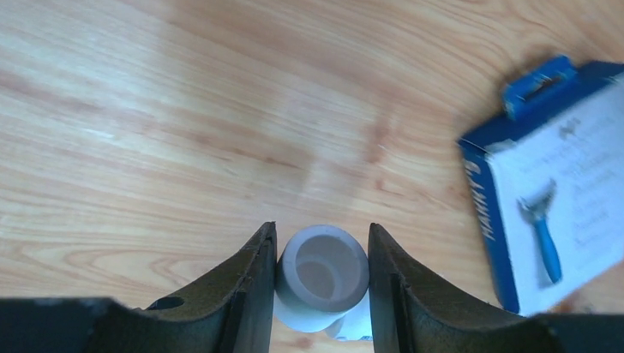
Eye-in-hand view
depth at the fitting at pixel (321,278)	13.2 centimetres.
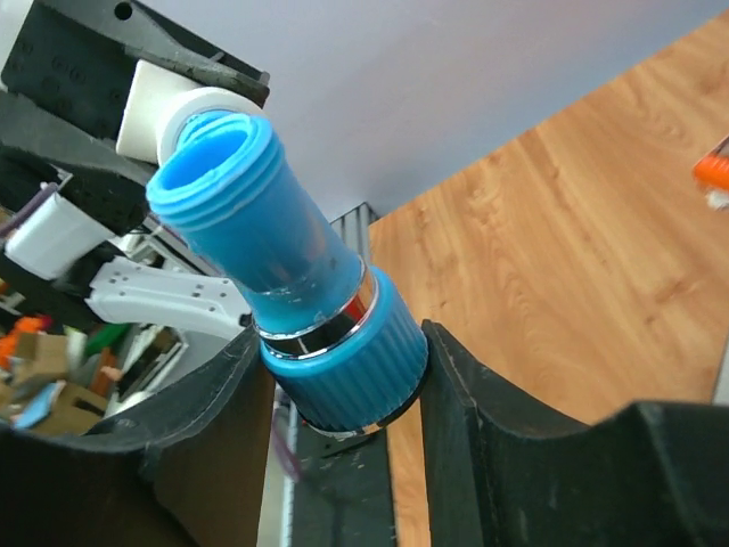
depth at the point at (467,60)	64.1 centimetres.
